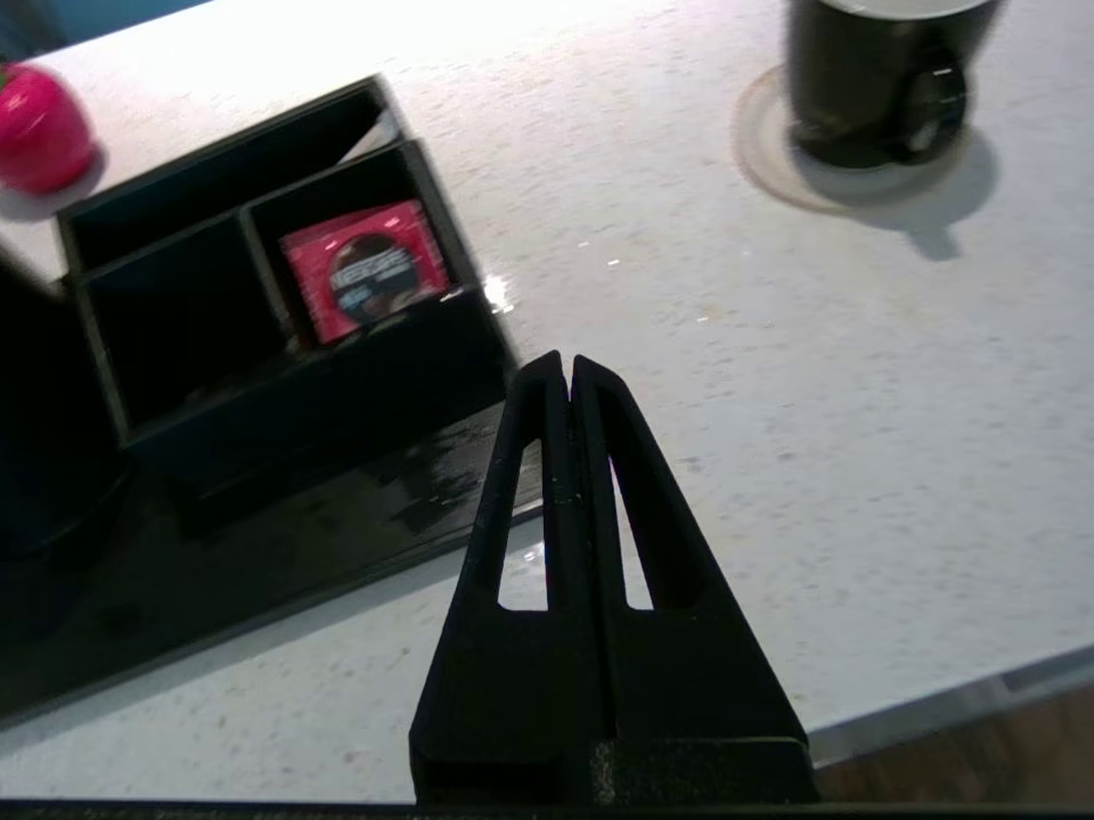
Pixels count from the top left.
Q1. Is the black compartment box located at (252, 406)'s width under 2.9 in?
A: No
B: Yes
A1. A

